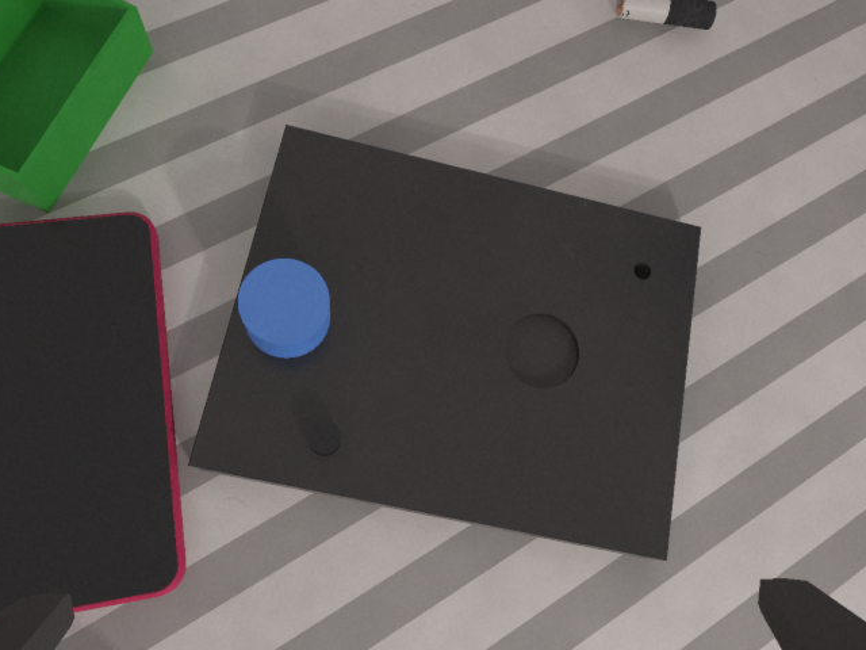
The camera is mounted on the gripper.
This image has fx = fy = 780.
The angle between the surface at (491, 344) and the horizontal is 0 deg.
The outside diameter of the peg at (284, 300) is 3.5 cm.
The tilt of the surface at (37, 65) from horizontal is 0 deg.
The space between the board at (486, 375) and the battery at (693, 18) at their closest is 11.2 cm.
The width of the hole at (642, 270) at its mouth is 0.8 cm.
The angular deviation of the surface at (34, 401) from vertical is 90 deg.
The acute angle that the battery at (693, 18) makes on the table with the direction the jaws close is 3 deg.
